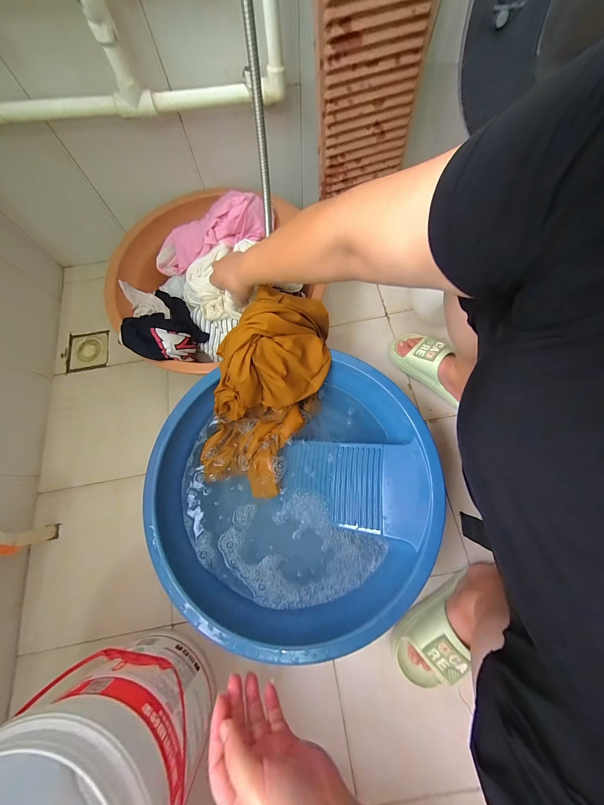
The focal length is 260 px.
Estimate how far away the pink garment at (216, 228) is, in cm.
60.1
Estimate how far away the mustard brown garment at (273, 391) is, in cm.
50.0
